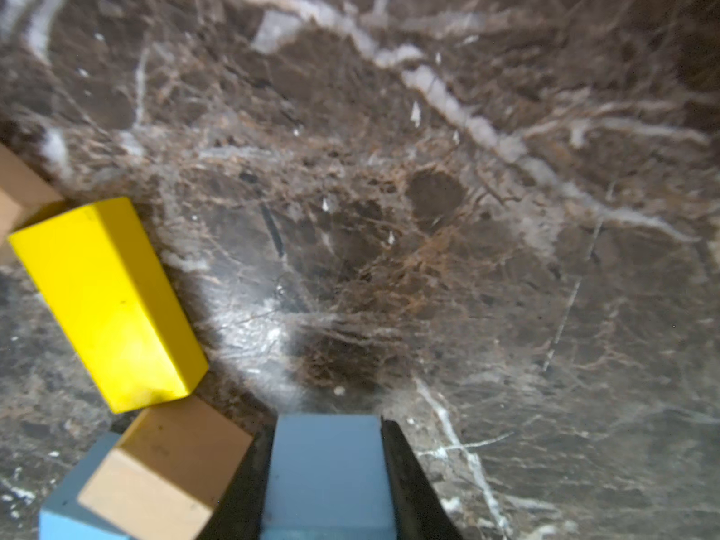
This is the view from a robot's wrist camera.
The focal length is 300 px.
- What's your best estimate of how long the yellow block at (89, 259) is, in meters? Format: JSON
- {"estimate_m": 0.059}
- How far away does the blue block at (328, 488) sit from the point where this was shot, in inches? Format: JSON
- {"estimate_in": 2.9}
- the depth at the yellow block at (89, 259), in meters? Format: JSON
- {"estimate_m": 0.085}
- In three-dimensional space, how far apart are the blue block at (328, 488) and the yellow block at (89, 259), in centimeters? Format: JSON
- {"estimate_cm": 8.5}
